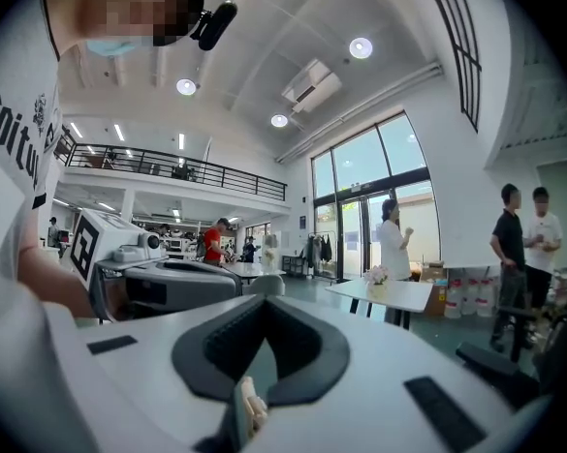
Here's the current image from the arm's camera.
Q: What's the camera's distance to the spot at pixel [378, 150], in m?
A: The spot at pixel [378, 150] sits about 3.458 m away.
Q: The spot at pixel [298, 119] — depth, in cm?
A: 444.8 cm, roughly.
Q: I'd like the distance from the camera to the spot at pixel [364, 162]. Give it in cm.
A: It's about 379.5 cm away.
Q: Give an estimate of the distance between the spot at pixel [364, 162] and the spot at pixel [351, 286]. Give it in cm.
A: Best guess: 397.4 cm.
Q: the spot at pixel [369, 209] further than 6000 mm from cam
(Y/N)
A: N
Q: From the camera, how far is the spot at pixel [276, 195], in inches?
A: Roughly 222.5 in.
